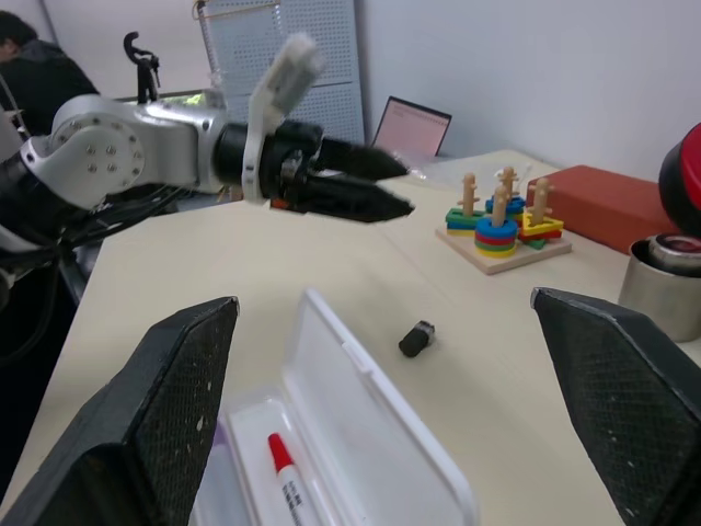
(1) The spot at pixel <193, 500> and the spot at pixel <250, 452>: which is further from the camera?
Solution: The spot at pixel <250, 452>
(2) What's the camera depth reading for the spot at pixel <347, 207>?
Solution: About 30.7 cm
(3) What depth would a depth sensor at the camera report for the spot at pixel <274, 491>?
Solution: About 29.6 cm
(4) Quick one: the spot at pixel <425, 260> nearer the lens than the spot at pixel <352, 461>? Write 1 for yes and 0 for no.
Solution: 0
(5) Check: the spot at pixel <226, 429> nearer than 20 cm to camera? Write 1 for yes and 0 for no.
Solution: 0
